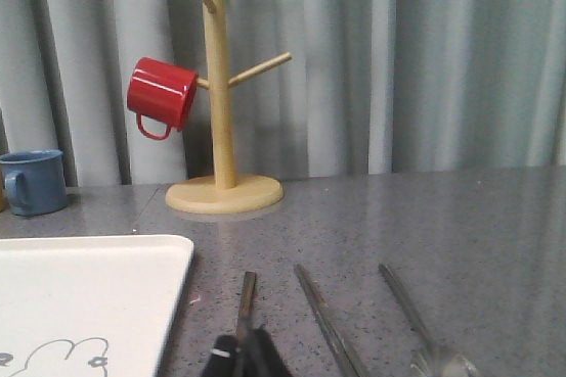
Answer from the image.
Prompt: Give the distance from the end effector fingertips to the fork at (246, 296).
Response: roughly 259 mm

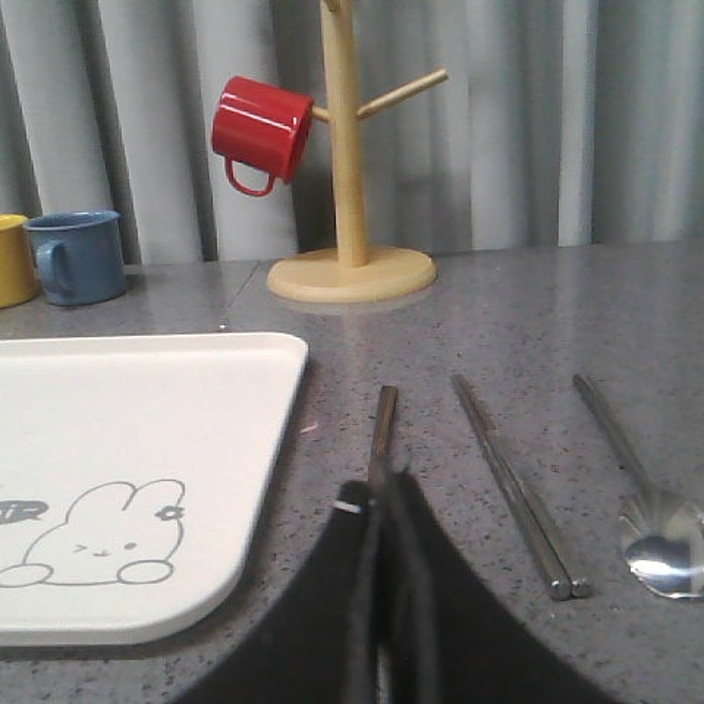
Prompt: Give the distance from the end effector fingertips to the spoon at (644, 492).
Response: roughly 222 mm

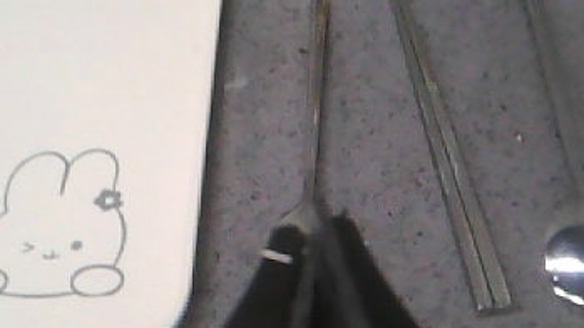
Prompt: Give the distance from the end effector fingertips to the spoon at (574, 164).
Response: roughly 266 mm

